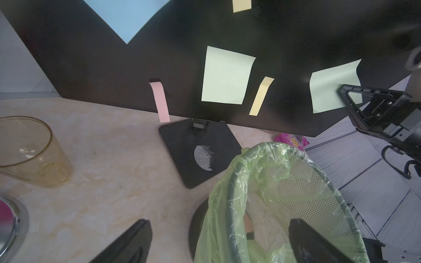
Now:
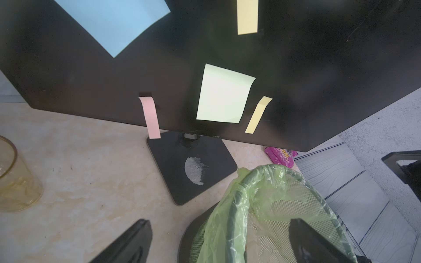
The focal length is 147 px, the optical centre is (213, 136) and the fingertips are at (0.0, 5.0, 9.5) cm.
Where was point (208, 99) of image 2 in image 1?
[211, 81]
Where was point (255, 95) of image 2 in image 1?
[257, 76]
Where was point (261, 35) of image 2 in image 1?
[258, 13]
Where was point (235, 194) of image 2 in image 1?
[235, 164]
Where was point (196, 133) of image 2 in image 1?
[203, 119]
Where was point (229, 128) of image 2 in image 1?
[234, 111]
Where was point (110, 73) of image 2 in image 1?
[124, 60]
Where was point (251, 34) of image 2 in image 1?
[246, 11]
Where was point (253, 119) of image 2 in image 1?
[256, 100]
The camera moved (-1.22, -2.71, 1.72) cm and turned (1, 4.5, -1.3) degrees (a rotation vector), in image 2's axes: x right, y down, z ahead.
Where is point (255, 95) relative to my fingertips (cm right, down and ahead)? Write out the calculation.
In image 1: (257, 76)
Lens distortion: small, but non-square pixels can throw off triangulation
Depth ≈ 23.8 cm
Right of the camera ≈ 6.8 cm
Down from the camera ≈ -6.1 cm
From the fingertips = (right, down, depth) - fingertips = (6.8, -6.1, 23.8) - (0.0, 5.0, 9.5) = (6.8, -11.1, 14.3) cm
Between the fingers? no
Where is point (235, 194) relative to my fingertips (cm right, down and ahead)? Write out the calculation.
In image 1: (235, 164)
Lens distortion: small, but non-square pixels can throw off triangulation
Depth ≈ 18.4 cm
Right of the camera ≈ 2.7 cm
Down from the camera ≈ 6.7 cm
From the fingertips = (right, down, depth) - fingertips = (2.7, 6.7, 18.4) - (0.0, 5.0, 9.5) = (2.7, 1.7, 8.9) cm
Between the fingers? no
